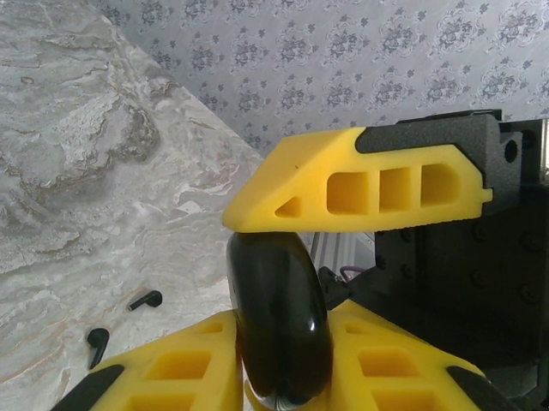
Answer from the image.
- Distance from camera: which is greater, the spot at (532, 293) or the black round charging case at (279, 317)?
- the spot at (532, 293)
- Tell which is farther away: the spot at (524, 101) or the spot at (270, 159).
- the spot at (524, 101)
- The spot at (334, 288) further away than the spot at (349, 251)? Answer yes or no.
- no
- Quick one: depth of the spot at (33, 116)?
- 361 mm
- Depth to the spot at (205, 124), please.
- 572 mm
